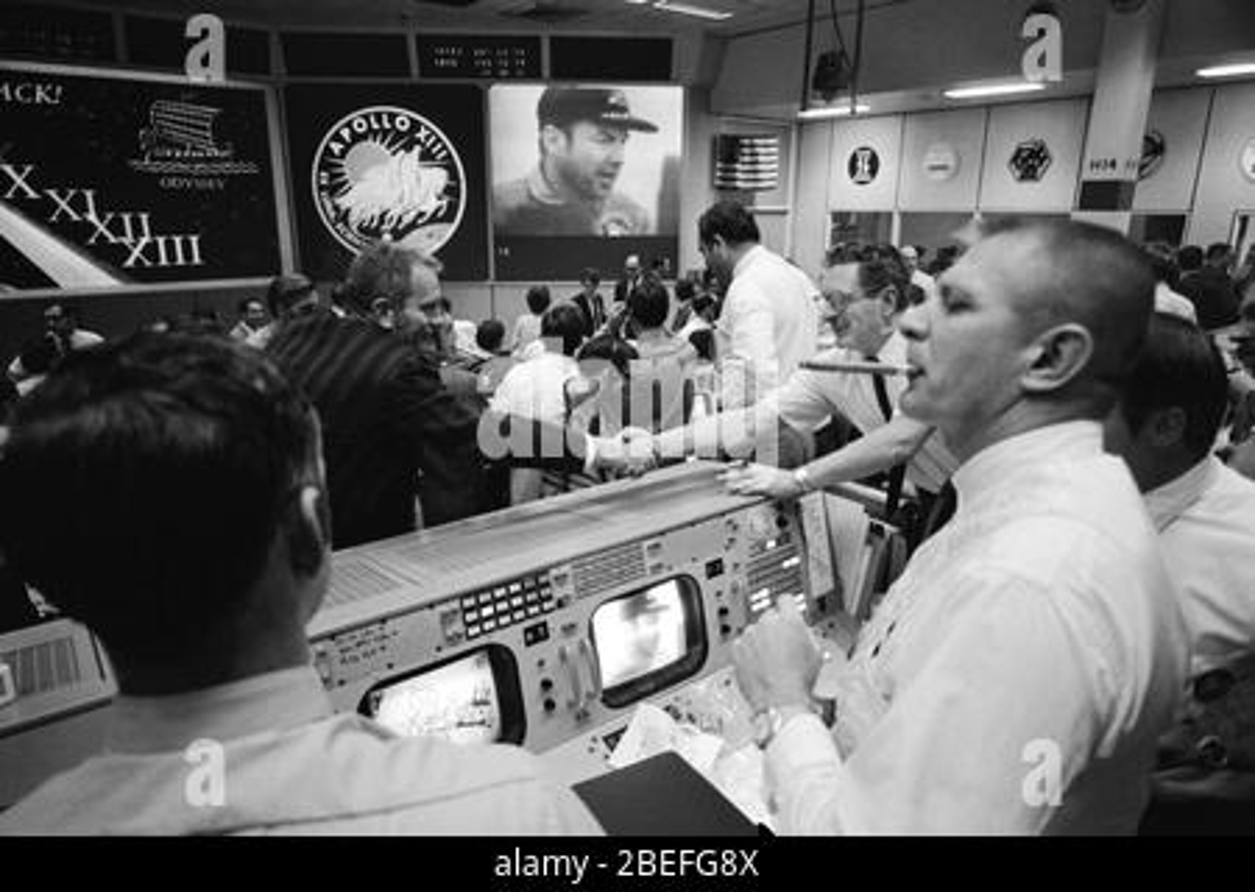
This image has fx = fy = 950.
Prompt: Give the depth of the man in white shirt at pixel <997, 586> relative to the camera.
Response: Approx. 102.2 cm.

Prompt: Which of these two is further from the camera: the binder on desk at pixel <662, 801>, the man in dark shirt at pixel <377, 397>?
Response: The man in dark shirt.

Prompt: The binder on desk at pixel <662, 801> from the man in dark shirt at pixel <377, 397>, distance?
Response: Approx. 130.5 cm.

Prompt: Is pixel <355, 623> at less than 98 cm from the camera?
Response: No.

